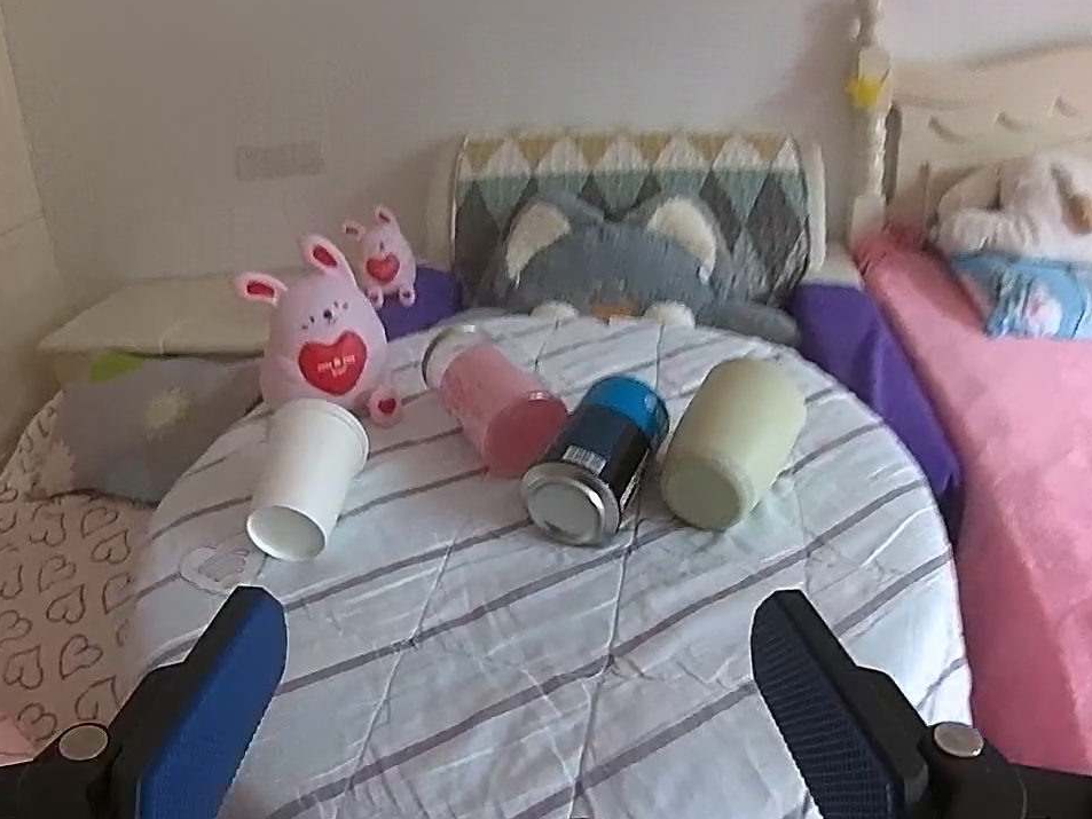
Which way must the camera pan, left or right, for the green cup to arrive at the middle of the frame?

Right.

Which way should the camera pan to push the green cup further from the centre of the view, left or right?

Left.

